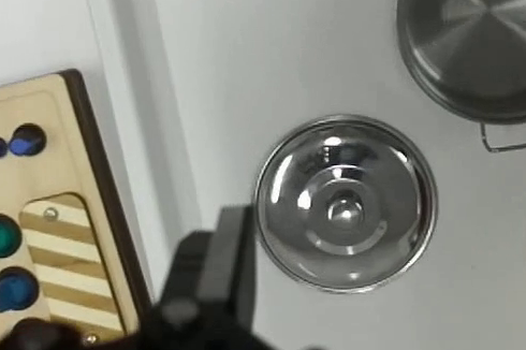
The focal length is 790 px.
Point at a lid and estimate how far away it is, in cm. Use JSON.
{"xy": [347, 187], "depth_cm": 39.7}
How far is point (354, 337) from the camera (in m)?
0.418
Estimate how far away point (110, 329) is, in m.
0.389
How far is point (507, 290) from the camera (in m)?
0.411
